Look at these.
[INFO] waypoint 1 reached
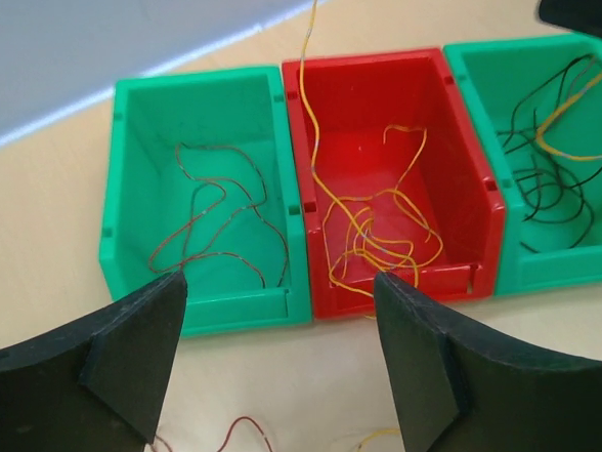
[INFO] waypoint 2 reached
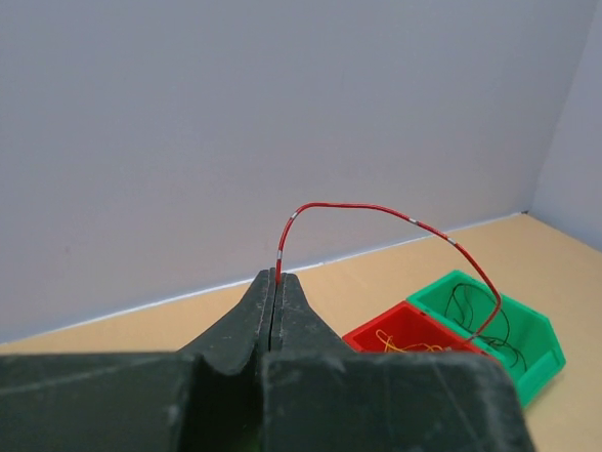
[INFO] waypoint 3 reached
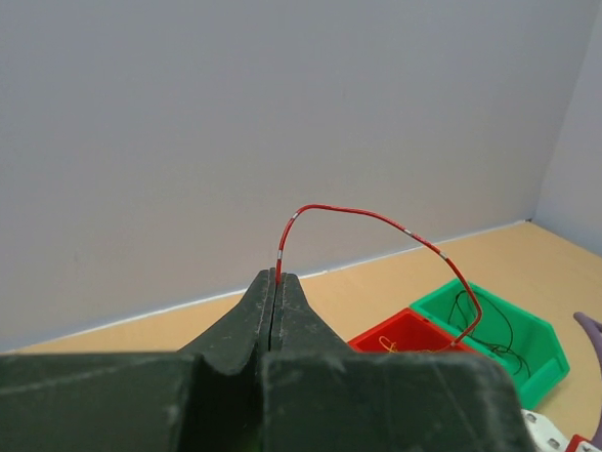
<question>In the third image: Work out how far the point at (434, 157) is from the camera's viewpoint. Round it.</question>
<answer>76 cm</answer>
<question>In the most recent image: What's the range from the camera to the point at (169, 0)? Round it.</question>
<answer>48 cm</answer>
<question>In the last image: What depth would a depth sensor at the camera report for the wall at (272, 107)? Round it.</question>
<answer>59 cm</answer>
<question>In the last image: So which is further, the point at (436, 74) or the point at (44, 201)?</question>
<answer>the point at (436, 74)</answer>
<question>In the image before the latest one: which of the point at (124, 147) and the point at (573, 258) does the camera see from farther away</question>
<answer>the point at (573, 258)</answer>
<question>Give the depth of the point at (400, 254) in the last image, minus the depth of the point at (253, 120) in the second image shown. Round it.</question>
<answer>24 cm</answer>
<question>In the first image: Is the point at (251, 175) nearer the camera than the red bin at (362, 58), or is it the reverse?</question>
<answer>the red bin at (362, 58)</answer>
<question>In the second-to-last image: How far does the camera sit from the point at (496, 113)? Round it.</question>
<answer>78 cm</answer>
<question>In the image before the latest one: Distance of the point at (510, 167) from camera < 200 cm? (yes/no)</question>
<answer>yes</answer>
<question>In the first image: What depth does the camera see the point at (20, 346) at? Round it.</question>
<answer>8 cm</answer>
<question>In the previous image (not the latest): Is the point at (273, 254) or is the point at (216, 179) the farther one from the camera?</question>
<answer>the point at (273, 254)</answer>
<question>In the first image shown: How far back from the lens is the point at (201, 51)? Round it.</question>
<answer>41 cm</answer>
